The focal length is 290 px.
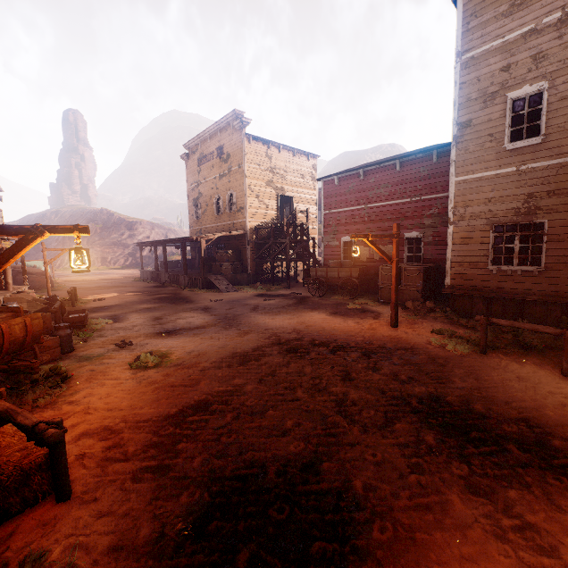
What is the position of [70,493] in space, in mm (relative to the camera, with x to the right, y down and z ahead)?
(-2328, 2275, 3111)

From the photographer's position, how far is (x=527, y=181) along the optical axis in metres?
8.86

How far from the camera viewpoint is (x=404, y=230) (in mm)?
14779

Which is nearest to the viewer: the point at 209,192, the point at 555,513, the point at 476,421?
the point at 555,513

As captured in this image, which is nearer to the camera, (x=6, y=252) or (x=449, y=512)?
(x=449, y=512)

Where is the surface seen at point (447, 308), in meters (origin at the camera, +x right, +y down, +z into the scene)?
(6.28, 0.93, 10.95)

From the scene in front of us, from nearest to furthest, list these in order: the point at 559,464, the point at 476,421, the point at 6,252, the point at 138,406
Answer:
1. the point at 559,464
2. the point at 6,252
3. the point at 476,421
4. the point at 138,406

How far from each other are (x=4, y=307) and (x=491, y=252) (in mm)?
13340

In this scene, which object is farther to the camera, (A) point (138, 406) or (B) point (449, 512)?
(A) point (138, 406)

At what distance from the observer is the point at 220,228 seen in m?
24.4

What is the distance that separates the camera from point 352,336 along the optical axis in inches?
342

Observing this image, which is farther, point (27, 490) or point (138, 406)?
point (138, 406)

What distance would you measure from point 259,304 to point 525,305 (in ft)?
33.6

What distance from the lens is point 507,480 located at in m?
3.23

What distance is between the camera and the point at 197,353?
753 cm

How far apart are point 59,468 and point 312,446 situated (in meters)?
2.88

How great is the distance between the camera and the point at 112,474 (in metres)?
3.45

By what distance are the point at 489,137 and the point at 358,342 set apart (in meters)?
8.14

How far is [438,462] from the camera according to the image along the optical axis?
3520mm

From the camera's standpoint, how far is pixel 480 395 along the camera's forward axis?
16.6 ft

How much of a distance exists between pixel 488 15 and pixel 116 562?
15.2 m

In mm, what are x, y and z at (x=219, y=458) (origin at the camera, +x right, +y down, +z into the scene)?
(-832, 2240, 3674)

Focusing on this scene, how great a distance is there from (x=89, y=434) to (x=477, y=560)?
4.86 metres
